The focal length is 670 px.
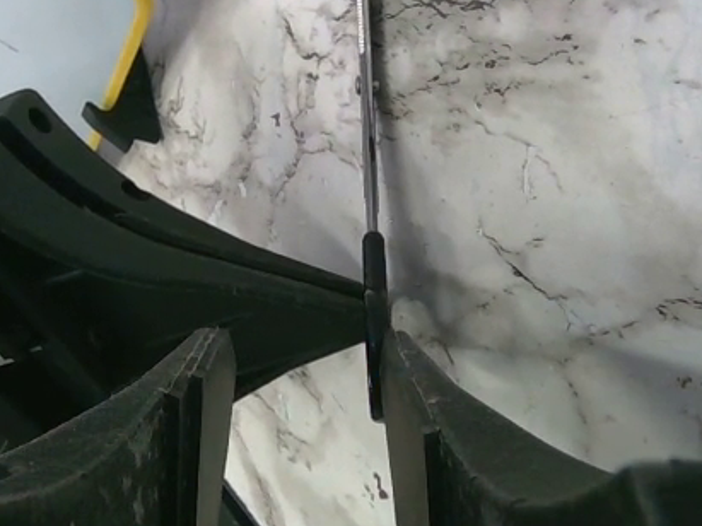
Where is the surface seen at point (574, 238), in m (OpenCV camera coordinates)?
(0.048, -0.005, 0.146)

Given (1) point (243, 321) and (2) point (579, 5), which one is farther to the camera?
(1) point (243, 321)

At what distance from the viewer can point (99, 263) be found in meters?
0.17

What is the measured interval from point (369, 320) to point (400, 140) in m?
0.05

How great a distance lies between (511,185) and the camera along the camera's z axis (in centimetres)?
15.8

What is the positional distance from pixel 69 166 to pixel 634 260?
0.471 feet

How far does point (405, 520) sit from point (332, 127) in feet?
0.49

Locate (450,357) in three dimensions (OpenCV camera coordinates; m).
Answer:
(0.028, 0.027, 0.189)

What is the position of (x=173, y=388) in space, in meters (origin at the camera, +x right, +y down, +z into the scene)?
(-0.028, 0.020, 0.105)

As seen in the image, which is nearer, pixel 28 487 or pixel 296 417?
pixel 28 487

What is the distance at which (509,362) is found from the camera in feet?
0.56

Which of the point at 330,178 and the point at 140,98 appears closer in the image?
the point at 330,178

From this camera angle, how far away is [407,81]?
18.3 centimetres

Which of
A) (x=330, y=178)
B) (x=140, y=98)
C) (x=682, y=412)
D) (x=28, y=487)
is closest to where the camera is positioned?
(x=28, y=487)

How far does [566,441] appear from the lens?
15.9cm

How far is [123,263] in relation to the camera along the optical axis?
0.17 metres

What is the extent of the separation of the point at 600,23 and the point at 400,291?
9.7cm

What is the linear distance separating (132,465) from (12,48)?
1.014 feet

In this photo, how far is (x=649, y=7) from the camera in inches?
4.83

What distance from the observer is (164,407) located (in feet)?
0.32

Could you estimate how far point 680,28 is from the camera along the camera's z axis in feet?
0.39

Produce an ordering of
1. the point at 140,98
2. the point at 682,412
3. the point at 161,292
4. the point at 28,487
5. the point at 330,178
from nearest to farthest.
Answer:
the point at 28,487 < the point at 682,412 < the point at 161,292 < the point at 330,178 < the point at 140,98
